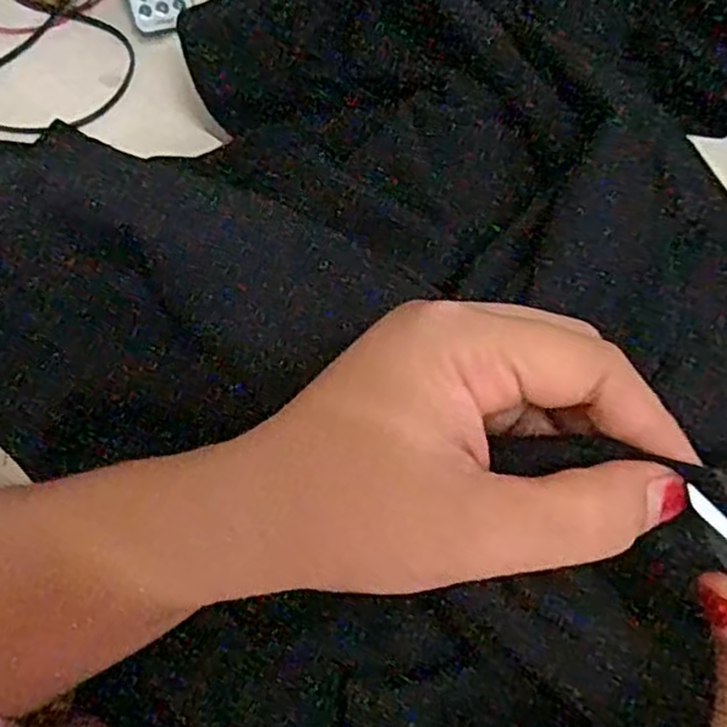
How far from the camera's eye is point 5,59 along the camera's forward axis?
1.438 ft

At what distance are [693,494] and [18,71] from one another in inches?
16.93

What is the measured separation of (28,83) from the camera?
1.428 feet

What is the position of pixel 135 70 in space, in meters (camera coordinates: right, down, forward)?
(-0.140, -0.179, 0.444)

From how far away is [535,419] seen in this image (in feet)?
0.73

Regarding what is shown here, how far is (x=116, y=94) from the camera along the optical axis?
438 mm

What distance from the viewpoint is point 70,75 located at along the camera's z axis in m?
0.44

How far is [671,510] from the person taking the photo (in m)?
0.20

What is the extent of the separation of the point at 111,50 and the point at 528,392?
37.7 centimetres

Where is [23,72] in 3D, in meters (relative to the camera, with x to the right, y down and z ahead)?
(-0.206, -0.177, 0.436)

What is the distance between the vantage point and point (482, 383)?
0.622 feet

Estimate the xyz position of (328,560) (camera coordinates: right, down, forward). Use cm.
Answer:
(-1.0, 5.0, 19.9)

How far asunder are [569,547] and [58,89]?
40.1cm

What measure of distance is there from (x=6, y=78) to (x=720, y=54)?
426 mm

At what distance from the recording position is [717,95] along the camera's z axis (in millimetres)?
467

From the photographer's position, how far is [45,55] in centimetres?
44.1
